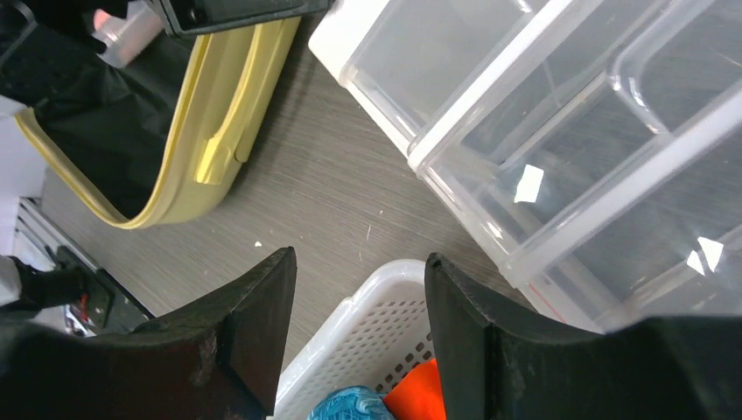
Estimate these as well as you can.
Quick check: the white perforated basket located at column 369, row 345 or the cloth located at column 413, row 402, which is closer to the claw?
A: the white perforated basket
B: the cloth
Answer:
B
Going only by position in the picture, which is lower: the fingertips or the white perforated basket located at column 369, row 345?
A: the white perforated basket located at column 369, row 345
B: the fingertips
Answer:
A
